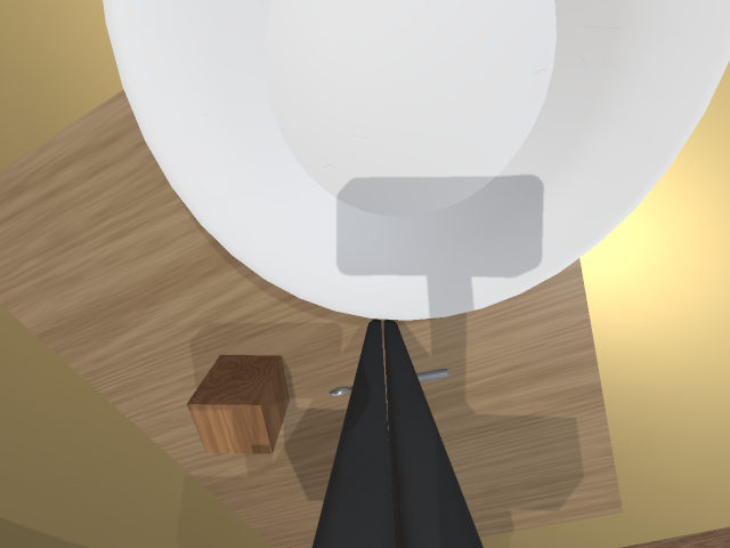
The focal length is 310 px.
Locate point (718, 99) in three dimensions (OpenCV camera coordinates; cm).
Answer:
(11.4, -5.6, 9.9)

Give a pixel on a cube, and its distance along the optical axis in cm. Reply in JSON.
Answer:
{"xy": [241, 404], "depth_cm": 12.7}

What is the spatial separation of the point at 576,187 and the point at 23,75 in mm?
189

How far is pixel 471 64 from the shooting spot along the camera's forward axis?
3.70 inches

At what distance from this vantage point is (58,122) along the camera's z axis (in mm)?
110

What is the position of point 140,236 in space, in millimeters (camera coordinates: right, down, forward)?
(-94, -16, 128)

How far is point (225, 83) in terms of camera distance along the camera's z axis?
94 mm

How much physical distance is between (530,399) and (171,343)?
7.34 inches

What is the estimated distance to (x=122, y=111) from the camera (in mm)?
107

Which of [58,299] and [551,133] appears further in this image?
[58,299]

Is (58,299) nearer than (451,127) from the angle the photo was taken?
No

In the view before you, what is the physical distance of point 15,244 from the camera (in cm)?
13.2

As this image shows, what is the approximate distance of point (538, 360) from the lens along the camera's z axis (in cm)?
14.9

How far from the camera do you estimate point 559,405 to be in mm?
162

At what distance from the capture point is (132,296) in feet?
0.465

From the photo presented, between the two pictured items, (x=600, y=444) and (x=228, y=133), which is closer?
(x=228, y=133)

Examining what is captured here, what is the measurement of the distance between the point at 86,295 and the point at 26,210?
1.60 inches

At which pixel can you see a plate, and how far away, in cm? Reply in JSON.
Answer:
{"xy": [415, 133], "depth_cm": 10.3}

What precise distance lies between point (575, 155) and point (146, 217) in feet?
0.521
